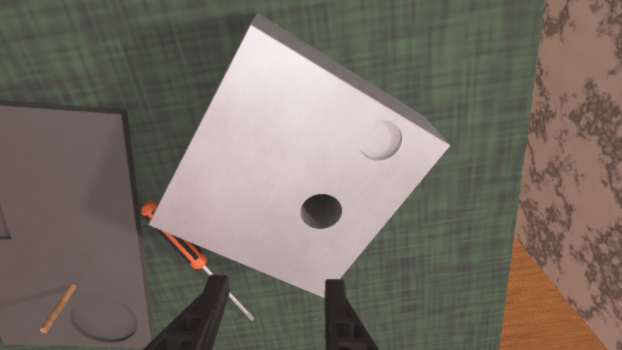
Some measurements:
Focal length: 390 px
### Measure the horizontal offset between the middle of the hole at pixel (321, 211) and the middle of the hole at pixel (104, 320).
About 21.5 centimetres

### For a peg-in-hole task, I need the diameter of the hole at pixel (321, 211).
About 2.5 centimetres

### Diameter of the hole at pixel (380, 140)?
About 2.4 centimetres

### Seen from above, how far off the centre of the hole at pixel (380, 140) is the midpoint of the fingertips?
About 5.4 centimetres

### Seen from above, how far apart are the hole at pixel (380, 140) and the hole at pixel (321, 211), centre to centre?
About 5.6 centimetres

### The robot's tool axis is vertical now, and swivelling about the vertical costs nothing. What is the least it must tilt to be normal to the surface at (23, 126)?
About 0 deg

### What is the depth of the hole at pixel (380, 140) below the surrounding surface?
About 0.4 centimetres

